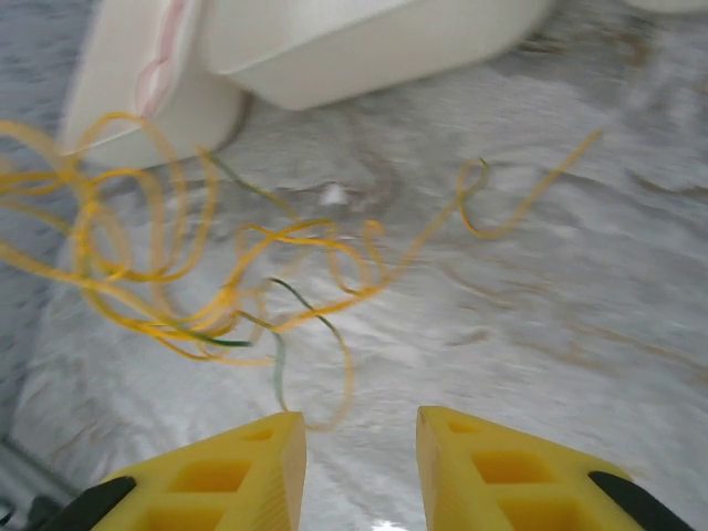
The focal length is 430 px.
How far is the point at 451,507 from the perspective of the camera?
0.210 ft

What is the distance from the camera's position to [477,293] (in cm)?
23.7

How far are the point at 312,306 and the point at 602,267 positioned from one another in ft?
0.601

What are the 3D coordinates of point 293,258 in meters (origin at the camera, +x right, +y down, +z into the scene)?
(-0.047, -0.006, 0.332)

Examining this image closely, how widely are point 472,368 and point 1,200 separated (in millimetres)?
724

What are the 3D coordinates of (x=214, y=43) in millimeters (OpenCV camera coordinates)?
(-110, -173, 334)

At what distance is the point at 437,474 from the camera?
73 millimetres

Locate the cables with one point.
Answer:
(222, 300)

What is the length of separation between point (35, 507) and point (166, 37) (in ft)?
1.931

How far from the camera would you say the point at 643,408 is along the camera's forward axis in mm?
182

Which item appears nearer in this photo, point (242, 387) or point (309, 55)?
point (309, 55)

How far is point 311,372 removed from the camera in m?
0.295

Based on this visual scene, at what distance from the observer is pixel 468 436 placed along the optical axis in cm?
7.6

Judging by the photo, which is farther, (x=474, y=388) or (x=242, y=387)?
(x=242, y=387)

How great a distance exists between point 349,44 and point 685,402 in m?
0.246

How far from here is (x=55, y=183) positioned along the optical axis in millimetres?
686

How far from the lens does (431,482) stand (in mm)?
78

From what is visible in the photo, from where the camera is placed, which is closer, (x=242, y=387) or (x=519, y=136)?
(x=519, y=136)
